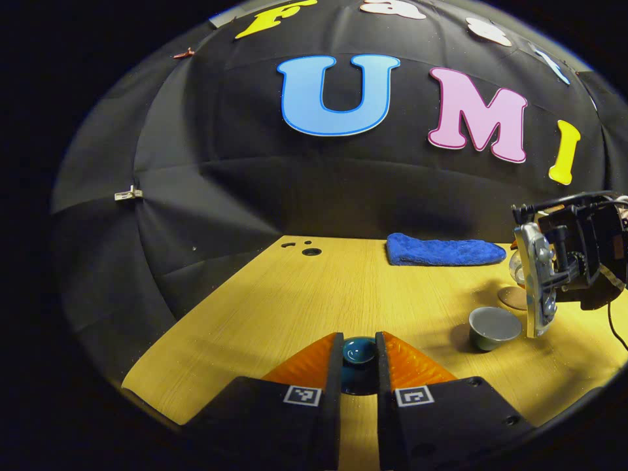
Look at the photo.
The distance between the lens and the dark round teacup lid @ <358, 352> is 11.1 centimeters.
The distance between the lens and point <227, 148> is 56.3 centimeters.
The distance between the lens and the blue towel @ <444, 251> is 48.7 centimeters.
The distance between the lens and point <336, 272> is 45.0 centimeters.
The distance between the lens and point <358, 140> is 48.8 centimeters.
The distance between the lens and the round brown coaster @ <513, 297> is 24.5 centimeters.
